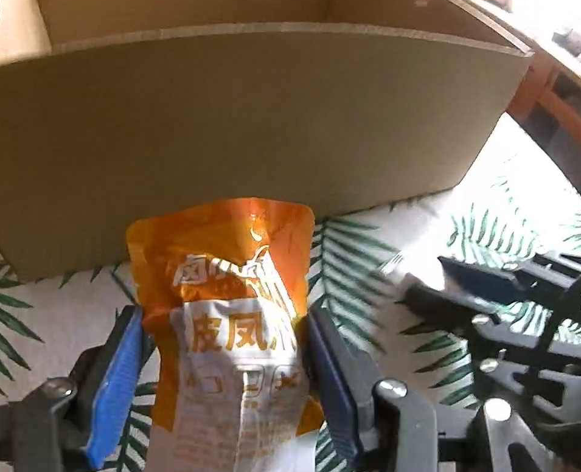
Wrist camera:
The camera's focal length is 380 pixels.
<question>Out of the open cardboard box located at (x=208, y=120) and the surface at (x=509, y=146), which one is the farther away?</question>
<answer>surface at (x=509, y=146)</answer>
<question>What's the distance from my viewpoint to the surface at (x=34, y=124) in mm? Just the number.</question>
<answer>95</answer>
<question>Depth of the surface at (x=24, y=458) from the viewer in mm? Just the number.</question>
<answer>46</answer>
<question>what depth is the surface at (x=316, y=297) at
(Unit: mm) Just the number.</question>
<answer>193</answer>
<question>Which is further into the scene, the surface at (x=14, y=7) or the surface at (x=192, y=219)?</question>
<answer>surface at (x=14, y=7)</answer>
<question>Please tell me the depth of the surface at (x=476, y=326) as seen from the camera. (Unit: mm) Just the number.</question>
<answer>152</answer>
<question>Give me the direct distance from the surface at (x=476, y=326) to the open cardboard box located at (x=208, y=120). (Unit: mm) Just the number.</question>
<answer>143</answer>
